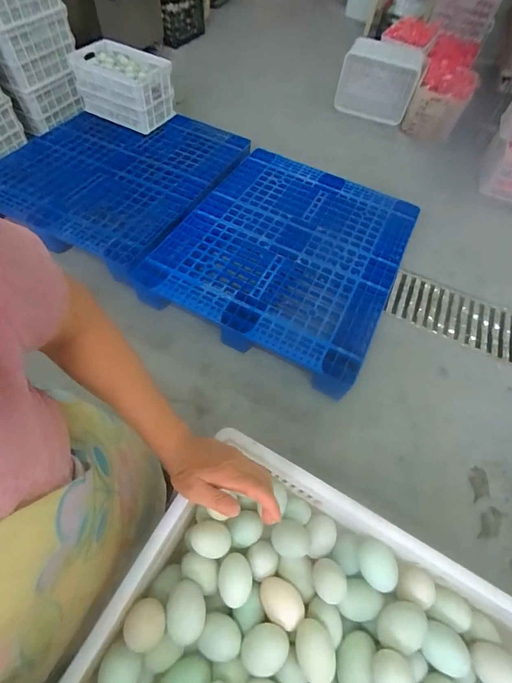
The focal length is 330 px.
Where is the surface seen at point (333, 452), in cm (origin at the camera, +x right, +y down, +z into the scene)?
(30.1, 42.9, 125.7)

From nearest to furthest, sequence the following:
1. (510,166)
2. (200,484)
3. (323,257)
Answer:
(200,484) → (323,257) → (510,166)

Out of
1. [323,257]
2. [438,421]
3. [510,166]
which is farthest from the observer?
[510,166]

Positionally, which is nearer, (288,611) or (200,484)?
(200,484)

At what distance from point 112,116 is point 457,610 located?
2458mm

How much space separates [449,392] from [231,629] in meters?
1.252

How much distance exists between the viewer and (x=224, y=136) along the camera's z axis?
6.396 ft

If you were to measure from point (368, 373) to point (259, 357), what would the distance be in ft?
1.439

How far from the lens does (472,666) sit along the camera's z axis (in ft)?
1.300

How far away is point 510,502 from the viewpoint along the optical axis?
1.165 meters

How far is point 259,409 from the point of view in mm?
1346

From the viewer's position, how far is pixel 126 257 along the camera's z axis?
1487 mm

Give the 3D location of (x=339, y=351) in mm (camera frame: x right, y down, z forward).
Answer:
(312, 36, 1222)

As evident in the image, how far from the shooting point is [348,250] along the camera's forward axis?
155.9cm

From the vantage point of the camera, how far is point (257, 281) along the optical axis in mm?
1394

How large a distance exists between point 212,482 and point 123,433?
8.51 inches

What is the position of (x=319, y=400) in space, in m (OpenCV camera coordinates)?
(0.251, 0.232, 1.286)

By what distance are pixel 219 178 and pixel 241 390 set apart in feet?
4.010

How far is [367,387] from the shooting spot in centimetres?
127.0

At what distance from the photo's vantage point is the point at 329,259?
152.0cm

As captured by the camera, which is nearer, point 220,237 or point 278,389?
point 278,389

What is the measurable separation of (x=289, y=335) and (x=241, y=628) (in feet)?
3.092

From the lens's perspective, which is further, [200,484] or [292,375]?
[292,375]
